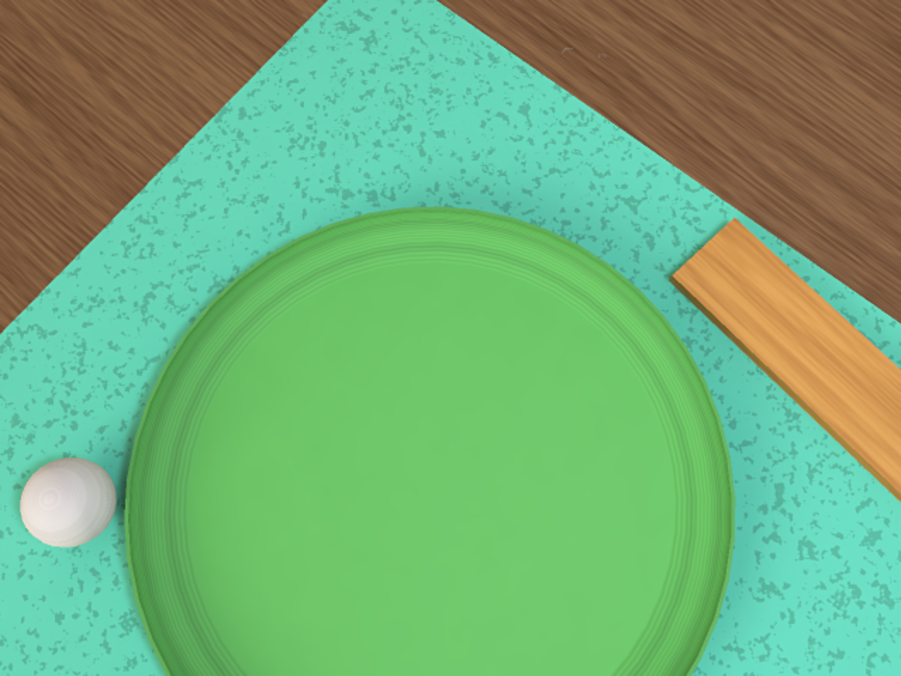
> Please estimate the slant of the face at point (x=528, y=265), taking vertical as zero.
67 degrees
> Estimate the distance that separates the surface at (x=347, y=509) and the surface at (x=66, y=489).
8.9 cm
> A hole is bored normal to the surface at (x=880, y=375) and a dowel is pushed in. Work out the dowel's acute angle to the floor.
90 degrees
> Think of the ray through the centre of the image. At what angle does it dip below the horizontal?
75 degrees
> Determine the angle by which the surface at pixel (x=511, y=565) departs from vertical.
90 degrees
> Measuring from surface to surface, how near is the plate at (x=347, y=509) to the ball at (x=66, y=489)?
0.4 cm
